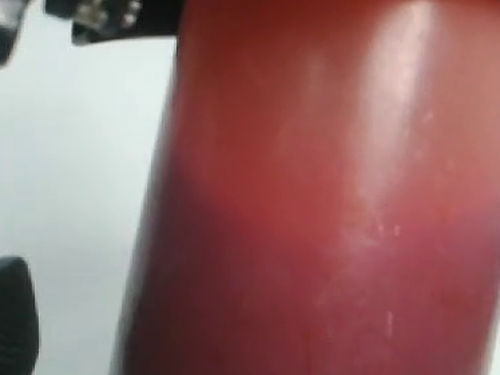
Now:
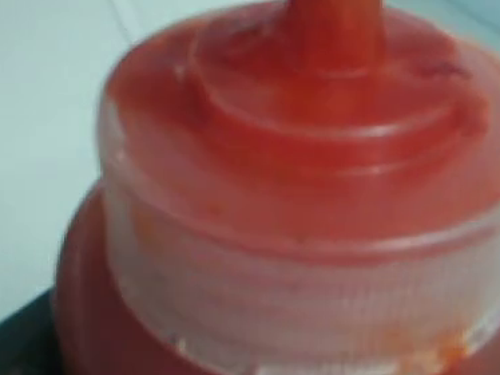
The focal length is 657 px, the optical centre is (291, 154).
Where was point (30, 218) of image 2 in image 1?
out of view
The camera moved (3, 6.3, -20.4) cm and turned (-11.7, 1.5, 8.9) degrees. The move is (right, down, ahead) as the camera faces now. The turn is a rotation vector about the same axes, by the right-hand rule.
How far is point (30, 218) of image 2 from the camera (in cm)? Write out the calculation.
In image 1: out of view, so can't triangulate
Depth by eye ≈ 49.4 cm
